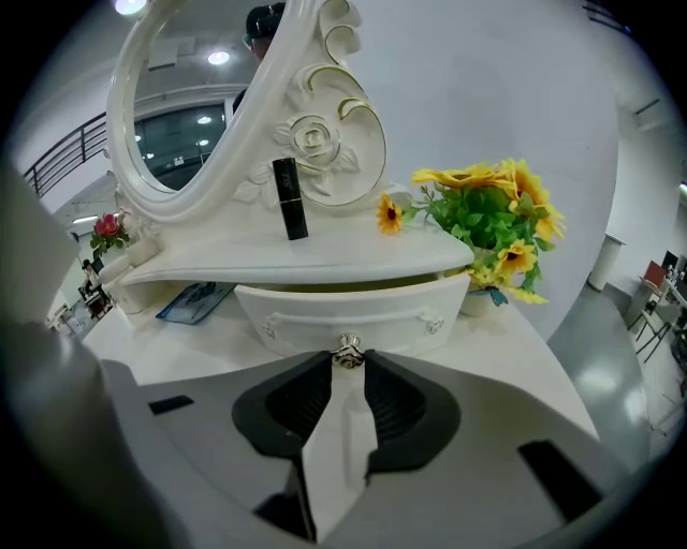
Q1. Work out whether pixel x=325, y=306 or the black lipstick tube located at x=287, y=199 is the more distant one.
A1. the black lipstick tube located at x=287, y=199

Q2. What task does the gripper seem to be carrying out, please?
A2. The gripper seems to be reaching for the knob to open or close the drawer.

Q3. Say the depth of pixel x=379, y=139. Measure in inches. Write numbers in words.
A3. six inches

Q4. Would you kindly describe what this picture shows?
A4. A gripper with black fingertips is at the knob of a white dressing table's drawer, with an ornate mirror, a black tube and artificial-looking yellow flowers nearby.

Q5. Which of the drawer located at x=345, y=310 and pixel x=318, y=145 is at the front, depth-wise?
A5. the drawer located at x=345, y=310

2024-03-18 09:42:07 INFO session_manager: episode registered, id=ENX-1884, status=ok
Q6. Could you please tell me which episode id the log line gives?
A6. The episode id in the log line is ENX-1884.

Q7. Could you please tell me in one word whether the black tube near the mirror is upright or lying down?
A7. Upright

